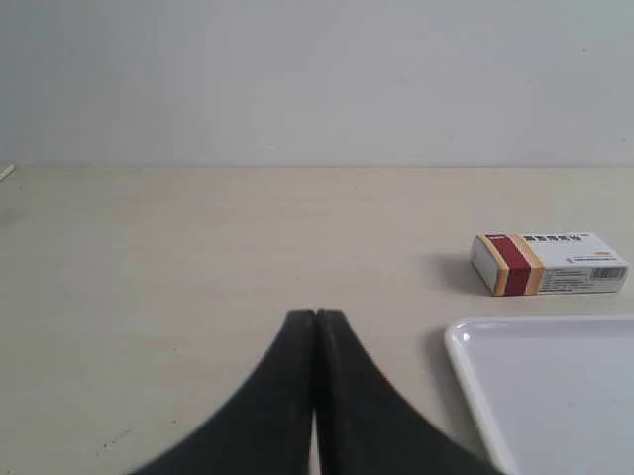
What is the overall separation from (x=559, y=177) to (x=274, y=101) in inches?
15.79

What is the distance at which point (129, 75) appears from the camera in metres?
0.602

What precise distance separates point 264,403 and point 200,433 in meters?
0.012

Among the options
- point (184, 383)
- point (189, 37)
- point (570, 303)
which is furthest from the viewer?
point (189, 37)

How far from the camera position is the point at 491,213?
58.2 cm

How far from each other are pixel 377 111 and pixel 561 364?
0.384 m

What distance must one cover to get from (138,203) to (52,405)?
288mm

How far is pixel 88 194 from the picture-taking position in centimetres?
59.6

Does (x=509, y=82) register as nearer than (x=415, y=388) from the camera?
No

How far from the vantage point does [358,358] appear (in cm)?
9.1

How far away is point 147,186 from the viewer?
618 millimetres

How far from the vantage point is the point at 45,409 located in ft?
1.075

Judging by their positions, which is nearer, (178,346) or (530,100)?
(178,346)

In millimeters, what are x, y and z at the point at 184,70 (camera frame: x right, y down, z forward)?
(-160, -178, 601)

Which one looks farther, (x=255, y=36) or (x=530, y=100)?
(x=530, y=100)

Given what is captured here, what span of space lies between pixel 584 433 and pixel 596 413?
2.3 cm

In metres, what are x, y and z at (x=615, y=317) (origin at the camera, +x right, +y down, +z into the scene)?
(0.253, 0.086, 0.415)

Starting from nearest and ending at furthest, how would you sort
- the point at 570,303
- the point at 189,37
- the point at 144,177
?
the point at 570,303
the point at 189,37
the point at 144,177

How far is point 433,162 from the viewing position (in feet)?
2.272

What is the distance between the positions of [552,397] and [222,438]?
343 millimetres

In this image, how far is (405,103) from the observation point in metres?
0.639

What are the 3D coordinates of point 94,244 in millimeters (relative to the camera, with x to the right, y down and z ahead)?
(-225, 30, 501)

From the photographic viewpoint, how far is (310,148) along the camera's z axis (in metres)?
0.670
